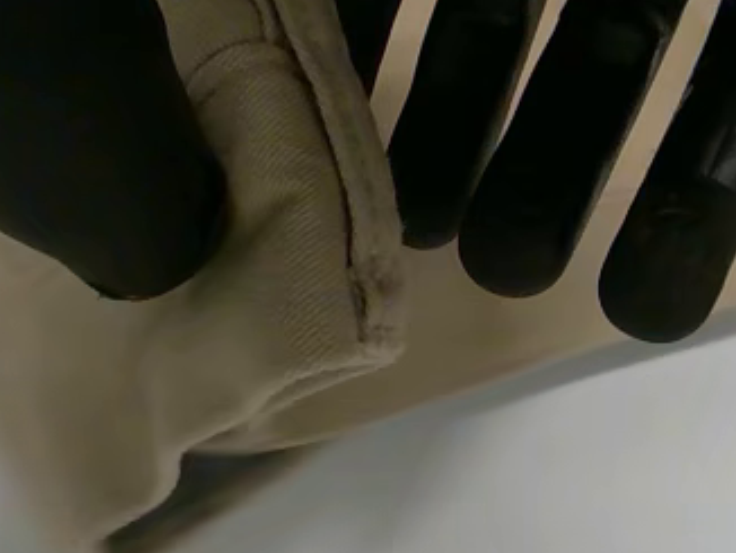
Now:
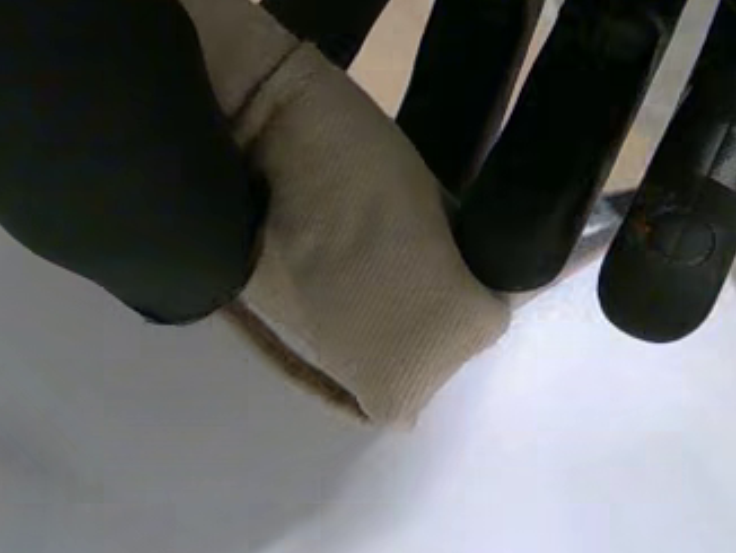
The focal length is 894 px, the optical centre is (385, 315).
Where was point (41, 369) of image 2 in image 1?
hidden
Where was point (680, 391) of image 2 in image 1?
out of view
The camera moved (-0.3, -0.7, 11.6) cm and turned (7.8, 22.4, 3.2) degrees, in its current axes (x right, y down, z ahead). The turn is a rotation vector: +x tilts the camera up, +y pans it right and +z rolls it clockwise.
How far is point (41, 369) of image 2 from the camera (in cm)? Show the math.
Match in image 1: hidden, so can't triangulate
Depth ≈ 15.7 cm
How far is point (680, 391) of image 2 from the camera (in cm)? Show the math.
Match in image 1: out of view, so can't triangulate
Depth ≈ 38.2 cm
